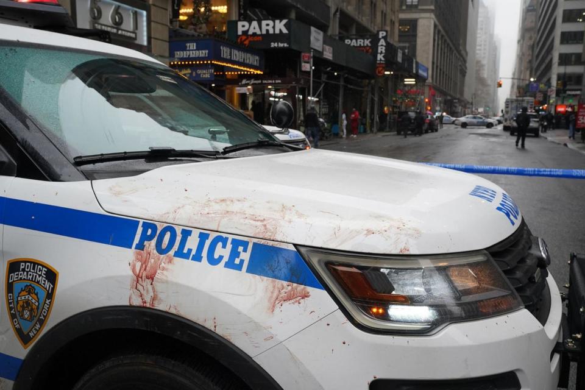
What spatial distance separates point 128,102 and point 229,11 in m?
24.8

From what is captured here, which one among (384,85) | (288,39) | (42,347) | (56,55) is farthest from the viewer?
(384,85)

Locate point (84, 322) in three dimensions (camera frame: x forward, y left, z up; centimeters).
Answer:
(162, 66, -40)

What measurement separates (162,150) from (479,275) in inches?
51.7

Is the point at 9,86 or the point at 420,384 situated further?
the point at 9,86

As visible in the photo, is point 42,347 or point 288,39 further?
point 288,39

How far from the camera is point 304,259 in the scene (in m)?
1.46

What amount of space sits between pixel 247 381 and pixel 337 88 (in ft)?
122

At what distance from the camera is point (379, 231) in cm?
151

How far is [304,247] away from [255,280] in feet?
0.55

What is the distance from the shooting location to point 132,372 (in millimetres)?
1579

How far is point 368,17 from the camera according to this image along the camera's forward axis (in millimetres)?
46125

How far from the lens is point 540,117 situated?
4762 centimetres

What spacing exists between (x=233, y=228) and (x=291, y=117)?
110 inches

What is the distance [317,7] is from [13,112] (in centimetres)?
3336

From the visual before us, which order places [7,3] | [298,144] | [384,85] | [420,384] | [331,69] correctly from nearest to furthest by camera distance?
1. [420,384]
2. [7,3]
3. [298,144]
4. [331,69]
5. [384,85]

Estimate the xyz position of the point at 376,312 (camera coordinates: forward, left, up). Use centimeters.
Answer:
(146, -24, -34)

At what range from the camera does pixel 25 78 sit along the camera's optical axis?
2068 millimetres

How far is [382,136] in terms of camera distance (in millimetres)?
39219

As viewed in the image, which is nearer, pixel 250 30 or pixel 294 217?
pixel 294 217

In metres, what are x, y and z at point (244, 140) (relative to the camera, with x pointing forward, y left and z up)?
(2.86, 0.27, 0.30)

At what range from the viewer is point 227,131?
9.26 ft

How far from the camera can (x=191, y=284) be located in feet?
4.93
